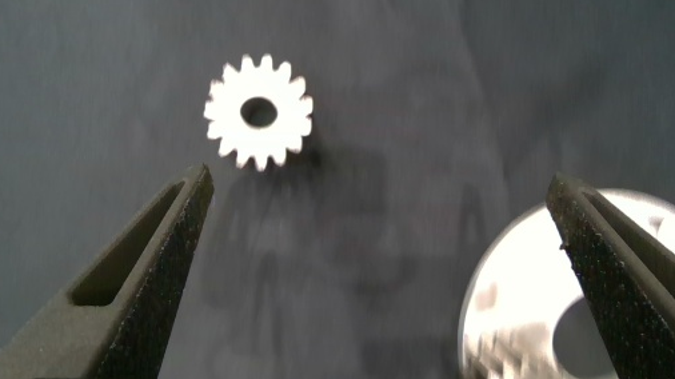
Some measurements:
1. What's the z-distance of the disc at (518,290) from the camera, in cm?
about 19.9 cm
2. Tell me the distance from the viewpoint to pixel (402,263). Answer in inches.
about 7.9 in
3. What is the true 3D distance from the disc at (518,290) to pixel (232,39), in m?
about 0.173 m
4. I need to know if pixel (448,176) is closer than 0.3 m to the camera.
yes
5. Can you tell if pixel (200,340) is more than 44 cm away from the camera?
no
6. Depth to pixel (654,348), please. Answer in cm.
about 7.9 cm
